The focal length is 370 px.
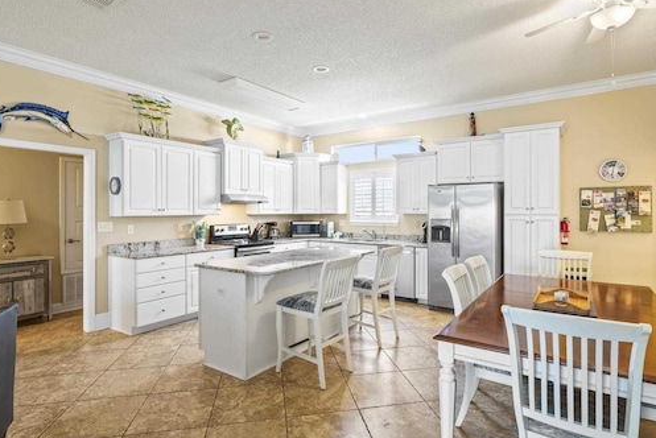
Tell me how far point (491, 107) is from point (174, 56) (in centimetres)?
414

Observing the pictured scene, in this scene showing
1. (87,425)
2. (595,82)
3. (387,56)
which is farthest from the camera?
(595,82)

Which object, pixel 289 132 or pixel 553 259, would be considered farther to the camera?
pixel 289 132

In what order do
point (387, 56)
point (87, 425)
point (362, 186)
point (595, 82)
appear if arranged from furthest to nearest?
1. point (362, 186)
2. point (595, 82)
3. point (387, 56)
4. point (87, 425)

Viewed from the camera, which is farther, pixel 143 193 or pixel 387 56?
pixel 143 193

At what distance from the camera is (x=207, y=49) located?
356 cm

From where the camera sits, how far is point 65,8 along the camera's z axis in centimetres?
286

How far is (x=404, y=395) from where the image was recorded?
281cm

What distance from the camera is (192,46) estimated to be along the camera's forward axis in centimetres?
351

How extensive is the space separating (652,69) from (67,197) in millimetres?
7555

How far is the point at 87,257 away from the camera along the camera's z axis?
14.2 feet

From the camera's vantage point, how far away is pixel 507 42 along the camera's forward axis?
10.9 ft

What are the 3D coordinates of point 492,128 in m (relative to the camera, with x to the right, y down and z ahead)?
(2.36, -1.30, 5.12)

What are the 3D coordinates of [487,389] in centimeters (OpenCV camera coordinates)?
(124, 131, 286)

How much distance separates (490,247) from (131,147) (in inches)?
179

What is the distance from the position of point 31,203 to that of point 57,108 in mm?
1845

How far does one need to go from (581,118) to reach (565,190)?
933 millimetres

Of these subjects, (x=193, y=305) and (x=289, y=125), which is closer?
(x=193, y=305)

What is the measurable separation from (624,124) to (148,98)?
19.2 ft

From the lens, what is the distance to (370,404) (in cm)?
269

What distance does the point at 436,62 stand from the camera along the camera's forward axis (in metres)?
3.82

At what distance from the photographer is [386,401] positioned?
8.92ft

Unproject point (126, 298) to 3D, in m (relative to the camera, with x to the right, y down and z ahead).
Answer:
(-2.28, 0.90, 4.29)
